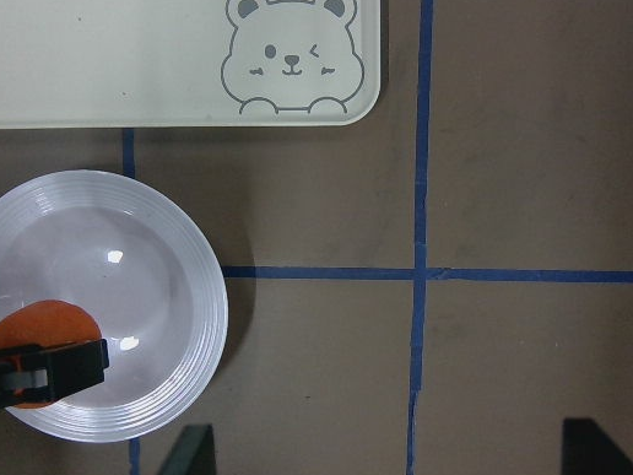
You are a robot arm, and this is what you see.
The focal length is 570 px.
how far away is the point at [623, 383] from the camera in this shot
I need it in mm. Digits only. -> 481
How far away does the point at [296, 284] sit from the point where this was shot, in mm? Digits only. -> 487
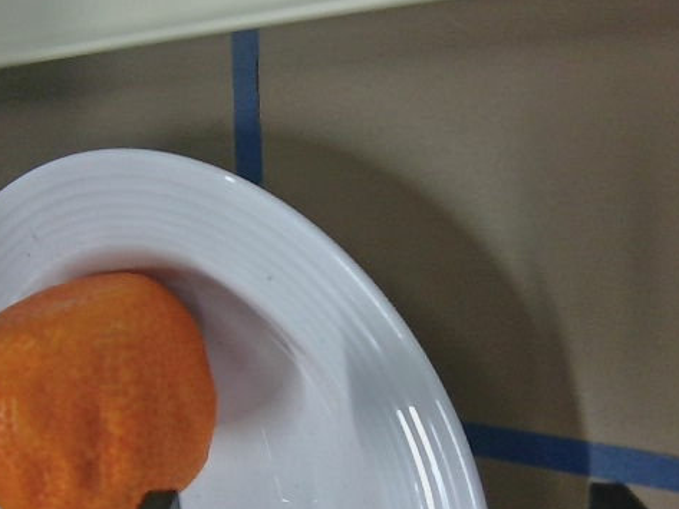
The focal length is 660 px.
how far away is the point at [412, 469] from the camera in this shot
I need it in mm. Digits only. -> 172
How far away does the point at [139, 400] sit from the point where this was shot, in mm? Digits only. -> 179
